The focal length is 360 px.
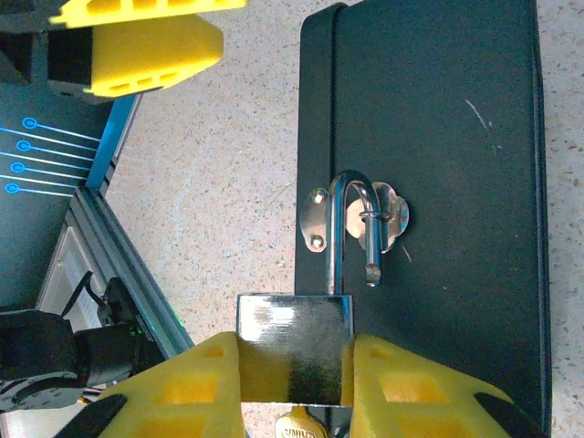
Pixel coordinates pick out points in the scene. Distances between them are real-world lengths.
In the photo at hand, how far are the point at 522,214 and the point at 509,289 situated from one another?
0.066 feet

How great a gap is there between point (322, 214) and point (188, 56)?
10.7 cm

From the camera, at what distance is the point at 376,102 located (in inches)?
4.84

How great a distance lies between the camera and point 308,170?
0.442 feet

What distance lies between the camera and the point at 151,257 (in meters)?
0.437

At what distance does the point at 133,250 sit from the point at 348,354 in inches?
17.46

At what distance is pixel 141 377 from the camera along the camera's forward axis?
0.070 m

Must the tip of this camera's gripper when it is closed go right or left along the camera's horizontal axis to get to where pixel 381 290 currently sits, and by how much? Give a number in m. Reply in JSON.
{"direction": "right", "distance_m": 0.028}

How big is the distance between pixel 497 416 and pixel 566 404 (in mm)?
176

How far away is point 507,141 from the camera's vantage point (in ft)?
0.322

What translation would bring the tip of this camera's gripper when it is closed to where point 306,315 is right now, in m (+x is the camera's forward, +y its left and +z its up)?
(-0.004, -0.002, 0.012)

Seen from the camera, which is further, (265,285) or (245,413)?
(265,285)

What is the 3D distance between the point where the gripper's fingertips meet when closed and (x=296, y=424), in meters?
0.026

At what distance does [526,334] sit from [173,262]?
373 mm

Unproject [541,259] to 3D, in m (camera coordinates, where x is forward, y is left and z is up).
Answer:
(0.092, -0.064, -0.010)

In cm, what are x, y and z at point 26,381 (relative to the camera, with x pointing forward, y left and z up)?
(31.3, 23.7, -14.1)

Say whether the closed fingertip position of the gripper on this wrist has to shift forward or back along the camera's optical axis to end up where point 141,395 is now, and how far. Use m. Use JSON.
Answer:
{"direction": "back", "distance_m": 0.030}

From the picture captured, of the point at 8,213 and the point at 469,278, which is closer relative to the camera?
the point at 469,278

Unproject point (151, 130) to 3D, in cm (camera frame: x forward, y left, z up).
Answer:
(46.2, 18.5, 12.0)

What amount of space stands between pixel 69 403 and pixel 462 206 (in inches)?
16.58

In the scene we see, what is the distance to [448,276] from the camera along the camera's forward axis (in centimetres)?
10.5

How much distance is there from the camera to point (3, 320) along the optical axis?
32.9cm

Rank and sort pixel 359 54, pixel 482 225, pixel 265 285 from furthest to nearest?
pixel 265 285, pixel 359 54, pixel 482 225

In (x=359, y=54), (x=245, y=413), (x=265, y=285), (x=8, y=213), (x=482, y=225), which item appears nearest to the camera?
(x=245, y=413)

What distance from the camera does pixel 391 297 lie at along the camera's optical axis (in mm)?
115

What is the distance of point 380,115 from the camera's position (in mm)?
122

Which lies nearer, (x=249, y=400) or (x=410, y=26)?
(x=249, y=400)
